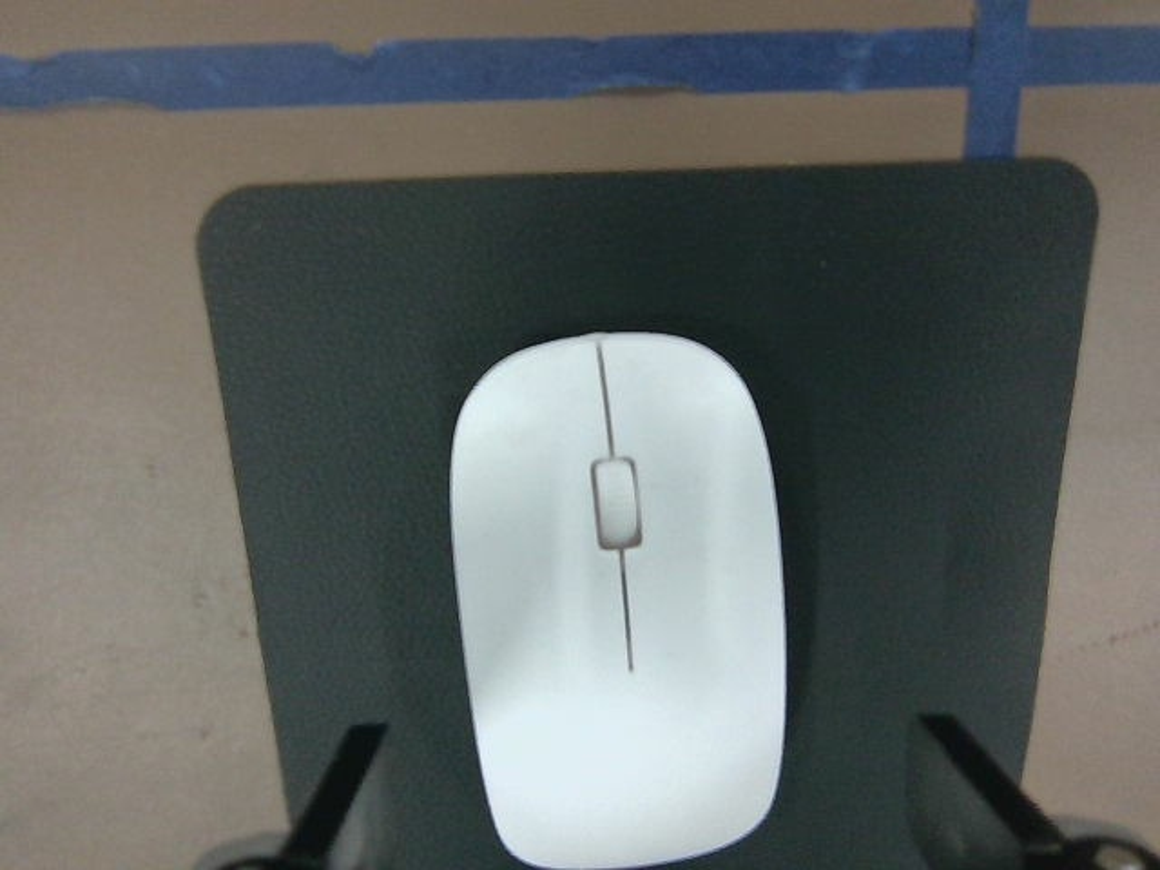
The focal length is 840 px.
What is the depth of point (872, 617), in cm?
17.5
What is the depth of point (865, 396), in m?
0.161
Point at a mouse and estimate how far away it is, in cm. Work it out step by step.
Location: (618, 535)
Opposite edges: (459, 613), (782, 585)
Apparent span = √((782 - 459)² + (613 - 585)²) = 324 px
Actual span ≈ 5.7 cm
Depth = focal length × actual span / apparent span = 840 × 5.7 / 324 = 14.8 cm
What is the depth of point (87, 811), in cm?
17.3
